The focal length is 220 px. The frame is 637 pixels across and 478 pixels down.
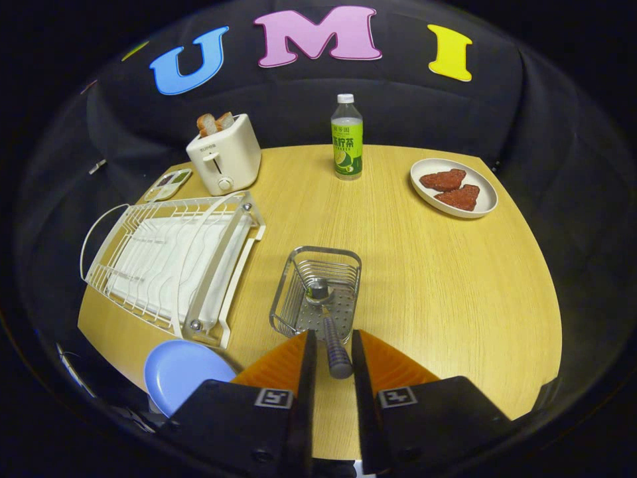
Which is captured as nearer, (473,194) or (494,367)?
(494,367)

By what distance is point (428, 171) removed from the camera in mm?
407

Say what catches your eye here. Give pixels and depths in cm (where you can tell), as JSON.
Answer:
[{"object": "dish rack", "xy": [171, 259], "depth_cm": 33.1}, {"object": "blue plate", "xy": [181, 372], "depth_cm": 19.4}, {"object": "basket", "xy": [287, 285]}, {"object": "spoon", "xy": [330, 332]}]

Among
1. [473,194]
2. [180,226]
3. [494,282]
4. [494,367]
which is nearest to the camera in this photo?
[494,367]

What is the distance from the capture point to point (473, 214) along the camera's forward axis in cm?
29.8

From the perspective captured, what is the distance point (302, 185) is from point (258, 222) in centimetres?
13.5

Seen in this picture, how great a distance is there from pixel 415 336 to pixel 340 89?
68.0 cm

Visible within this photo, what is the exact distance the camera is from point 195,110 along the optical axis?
1.713 feet

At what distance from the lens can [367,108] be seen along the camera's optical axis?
522mm

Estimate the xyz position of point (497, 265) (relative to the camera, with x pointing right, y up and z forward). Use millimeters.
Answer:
(271, -44, 247)

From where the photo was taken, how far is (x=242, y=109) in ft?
1.77

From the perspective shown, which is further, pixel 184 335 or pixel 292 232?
pixel 292 232

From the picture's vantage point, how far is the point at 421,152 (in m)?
0.49

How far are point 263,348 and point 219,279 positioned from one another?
0.13m

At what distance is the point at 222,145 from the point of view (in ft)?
1.14

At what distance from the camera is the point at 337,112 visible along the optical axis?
1.065 ft

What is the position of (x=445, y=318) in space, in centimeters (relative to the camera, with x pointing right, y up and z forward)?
(15.3, -11.0, 21.4)

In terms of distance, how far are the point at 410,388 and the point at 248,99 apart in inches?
30.05
